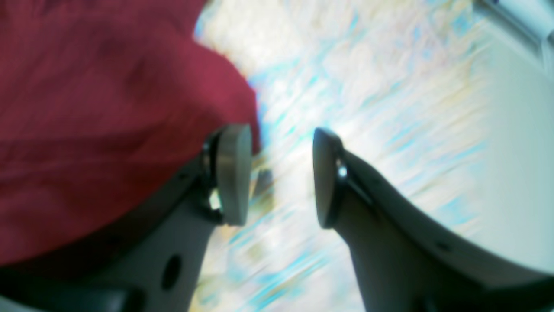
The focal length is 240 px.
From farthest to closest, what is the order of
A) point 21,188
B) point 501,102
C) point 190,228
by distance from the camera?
point 501,102
point 21,188
point 190,228

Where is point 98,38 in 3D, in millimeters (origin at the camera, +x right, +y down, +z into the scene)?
(-143, -95, 189)

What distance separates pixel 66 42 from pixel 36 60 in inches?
1.00

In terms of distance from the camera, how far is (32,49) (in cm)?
17.8

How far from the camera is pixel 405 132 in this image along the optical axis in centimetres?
23.7

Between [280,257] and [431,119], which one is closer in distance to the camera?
[280,257]

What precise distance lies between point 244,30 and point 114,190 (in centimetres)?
17.5

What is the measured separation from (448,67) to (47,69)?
0.38m

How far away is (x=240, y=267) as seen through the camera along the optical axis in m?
0.19

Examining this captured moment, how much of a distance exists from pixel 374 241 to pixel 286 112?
159 millimetres

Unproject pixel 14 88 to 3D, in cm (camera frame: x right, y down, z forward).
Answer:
(-19.6, -5.1, 17.3)

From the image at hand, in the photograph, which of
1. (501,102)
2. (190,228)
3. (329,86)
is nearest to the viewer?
(190,228)

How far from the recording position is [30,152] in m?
0.17

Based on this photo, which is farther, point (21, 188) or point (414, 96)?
point (414, 96)

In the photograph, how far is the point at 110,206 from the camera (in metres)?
0.17

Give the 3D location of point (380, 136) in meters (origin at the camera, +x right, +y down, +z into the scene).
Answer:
(0.101, -0.020, 0.231)

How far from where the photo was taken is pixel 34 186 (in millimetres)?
166

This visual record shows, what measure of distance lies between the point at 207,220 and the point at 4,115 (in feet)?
0.63

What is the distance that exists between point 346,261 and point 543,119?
31.2 cm

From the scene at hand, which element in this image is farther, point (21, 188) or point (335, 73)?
point (335, 73)

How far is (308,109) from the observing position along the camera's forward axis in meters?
0.22

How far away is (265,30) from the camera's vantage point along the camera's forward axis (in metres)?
0.23

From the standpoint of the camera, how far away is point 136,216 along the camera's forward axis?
66 mm
